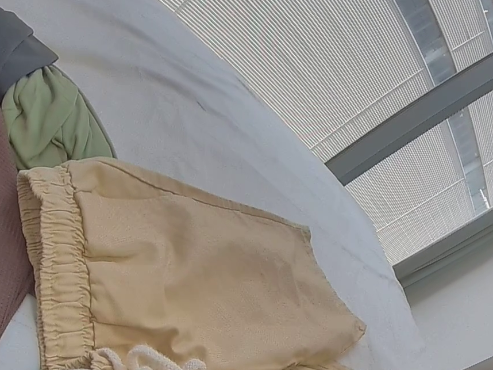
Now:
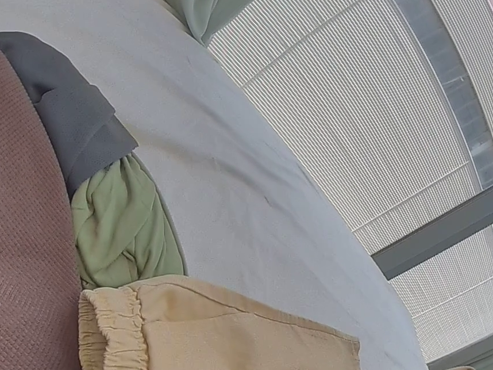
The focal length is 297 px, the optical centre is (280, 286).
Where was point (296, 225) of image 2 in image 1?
[234, 128]
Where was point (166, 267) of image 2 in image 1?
[94, 150]
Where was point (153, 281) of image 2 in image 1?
[82, 160]
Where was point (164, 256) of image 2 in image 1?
[90, 142]
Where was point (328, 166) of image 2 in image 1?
[268, 76]
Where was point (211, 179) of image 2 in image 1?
[137, 87]
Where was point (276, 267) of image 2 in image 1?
[214, 162]
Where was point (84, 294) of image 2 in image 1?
[19, 174]
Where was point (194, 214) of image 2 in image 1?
[122, 117]
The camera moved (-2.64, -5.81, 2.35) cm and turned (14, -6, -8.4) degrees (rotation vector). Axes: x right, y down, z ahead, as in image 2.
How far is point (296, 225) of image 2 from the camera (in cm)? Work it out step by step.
Same point in image 1: (234, 128)
Lens distortion: too large to triangulate
Estimated depth ~ 60.9 cm
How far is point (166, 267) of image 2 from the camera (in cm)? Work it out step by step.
Same point in image 1: (94, 150)
Lens distortion: too large to triangulate
Estimated depth ~ 21.3 cm
